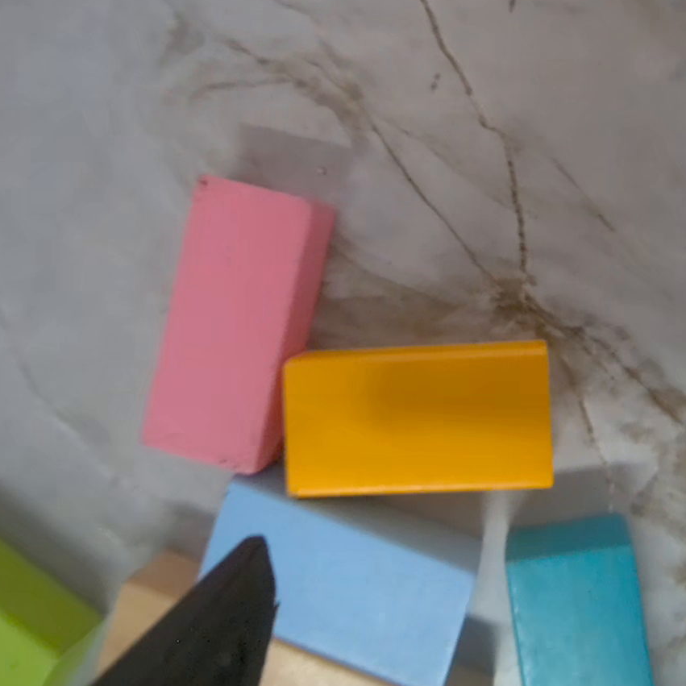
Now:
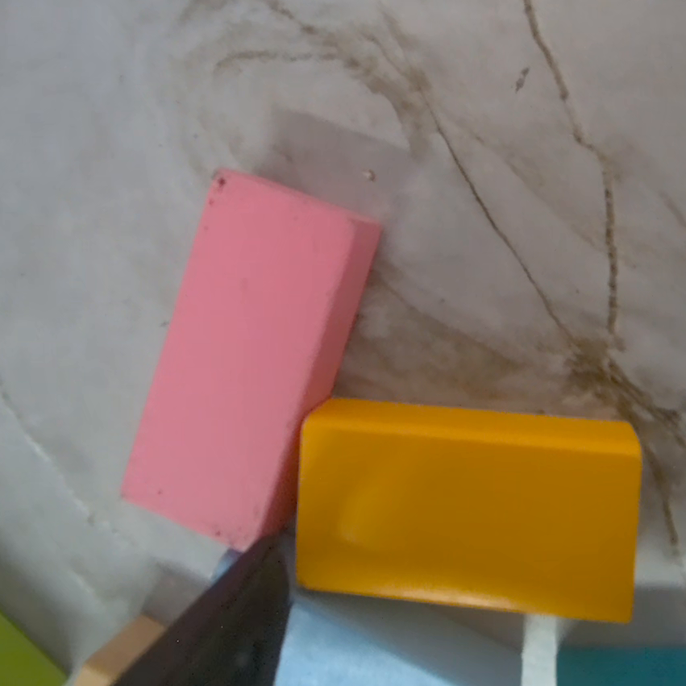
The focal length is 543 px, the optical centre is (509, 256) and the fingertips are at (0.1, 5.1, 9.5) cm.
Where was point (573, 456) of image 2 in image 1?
[494, 362]
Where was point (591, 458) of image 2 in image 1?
[508, 361]
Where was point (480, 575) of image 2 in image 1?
[434, 467]
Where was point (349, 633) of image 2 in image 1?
[337, 525]
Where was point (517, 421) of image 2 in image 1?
[455, 347]
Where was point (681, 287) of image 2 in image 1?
[574, 229]
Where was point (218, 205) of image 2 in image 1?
[202, 202]
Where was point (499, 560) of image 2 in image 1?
[448, 453]
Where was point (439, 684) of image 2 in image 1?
[412, 557]
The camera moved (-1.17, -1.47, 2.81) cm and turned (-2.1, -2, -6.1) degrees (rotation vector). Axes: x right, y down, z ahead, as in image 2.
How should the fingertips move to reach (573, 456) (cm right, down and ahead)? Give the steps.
In image 1: (494, 362)
Lens distortion: small
Corrected for the turn = (494, 362) rotated by (2.1, 2, 6.1) degrees = (503, 340)
Parallax in y = 340 - 456 = -116 px
Pixels from centre = 340 - 256 = 84 px
Depth = (focal length × move down - pixels from centre × move ahead) / parallax = (543 × (-1.47) - 84 × 2.81) / (-116) = (-798.21 - 236.04) / (-116) = -1034.25 / (-116) = 8.9 cm
Right of the camera ≈ 1.0 cm
Down from the camera ≈ 3.1 cm
Offset = (right, down, depth) - fingertips = (1.0, 3.1, 8.9) - (0.1, 5.1, 9.5) = (0.9, -2.0, -0.6) cm
Between the fingers? no
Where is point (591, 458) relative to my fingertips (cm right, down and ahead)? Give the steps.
In image 1: (508, 361)
Lens distortion: small
Corrected for the turn = (508, 361) rotated by (2.1, 2, 6.1) degrees = (517, 341)
Parallax in y = 341 - 458 = -117 px
Pixels from centre = 341 - 256 = 85 px
Depth = (focal length × move down - pixels from centre × move ahead) / parallax = (543 × (-1.47) - 85 × 2.81) / (-117) = (-798.21 - 238.85) / (-117) = -1037.06 / (-117) = 8.9 cm
Right of the camera ≈ 1.3 cm
Down from the camera ≈ 3.1 cm
Offset = (right, down, depth) - fingertips = (1.3, 3.1, 8.9) - (0.1, 5.1, 9.5) = (1.2, -2.0, -0.6) cm
Between the fingers? no
